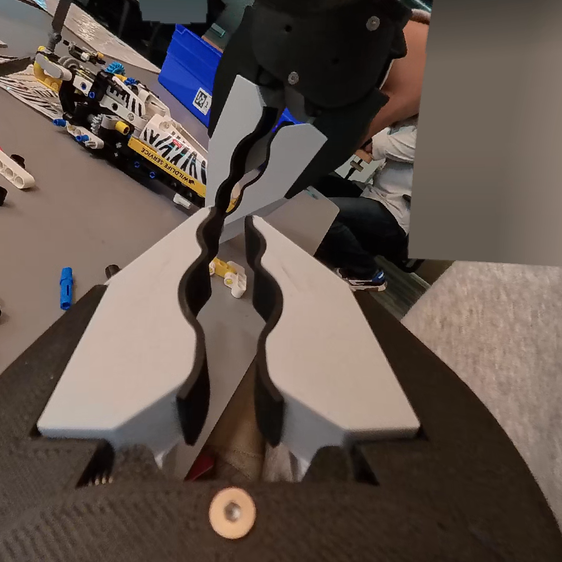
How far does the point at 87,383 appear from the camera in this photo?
0.069 m

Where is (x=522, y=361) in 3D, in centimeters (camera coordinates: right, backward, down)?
(11.7, -21.0, 3.7)

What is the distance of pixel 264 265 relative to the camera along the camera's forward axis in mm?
104

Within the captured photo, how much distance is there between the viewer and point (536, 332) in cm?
21.1

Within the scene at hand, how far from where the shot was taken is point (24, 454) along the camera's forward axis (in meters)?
0.059

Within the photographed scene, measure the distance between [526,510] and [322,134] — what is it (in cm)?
17.6

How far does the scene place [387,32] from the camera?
0.168 m

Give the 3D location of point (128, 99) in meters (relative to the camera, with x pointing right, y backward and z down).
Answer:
(-0.117, -0.267, -0.139)

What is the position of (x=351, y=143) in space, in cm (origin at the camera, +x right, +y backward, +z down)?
(3.4, -19.6, -7.2)

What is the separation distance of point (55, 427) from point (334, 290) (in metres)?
0.066

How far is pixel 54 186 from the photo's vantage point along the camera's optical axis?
8.73 inches

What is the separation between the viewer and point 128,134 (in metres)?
0.280

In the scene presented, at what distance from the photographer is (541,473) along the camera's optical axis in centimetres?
18.1

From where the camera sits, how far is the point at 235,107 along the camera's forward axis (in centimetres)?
20.9
